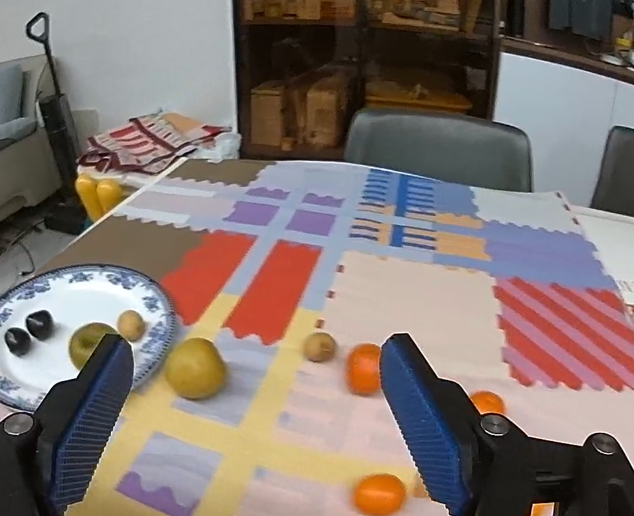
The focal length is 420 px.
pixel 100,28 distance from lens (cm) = 154
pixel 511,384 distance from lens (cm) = 34
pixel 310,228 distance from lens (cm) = 56
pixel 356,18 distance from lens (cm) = 111
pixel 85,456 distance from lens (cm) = 7
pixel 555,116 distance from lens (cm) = 102
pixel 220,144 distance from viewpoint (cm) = 138
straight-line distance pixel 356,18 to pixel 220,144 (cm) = 63
